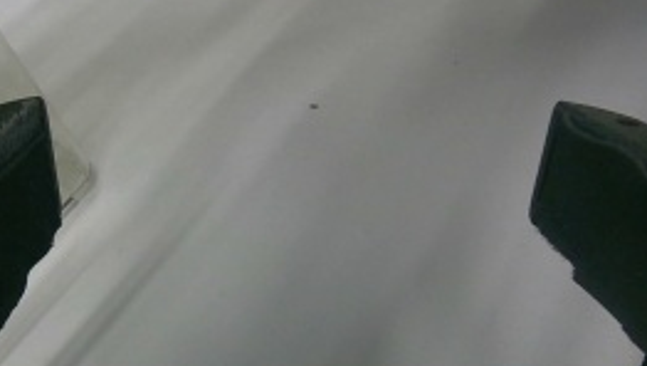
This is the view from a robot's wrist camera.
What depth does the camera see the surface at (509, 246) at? That's 6.2in.
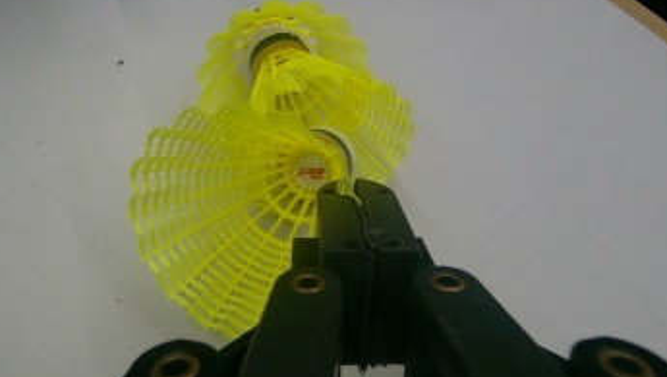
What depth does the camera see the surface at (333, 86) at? That's 6.6in.
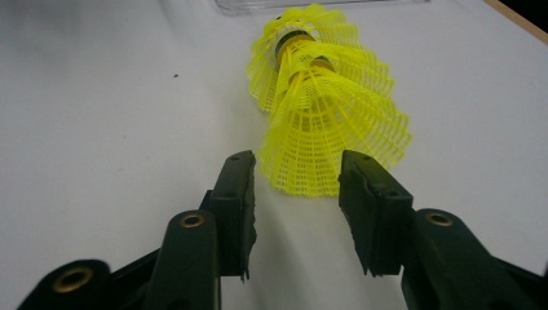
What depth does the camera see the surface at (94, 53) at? That's 6.8in.
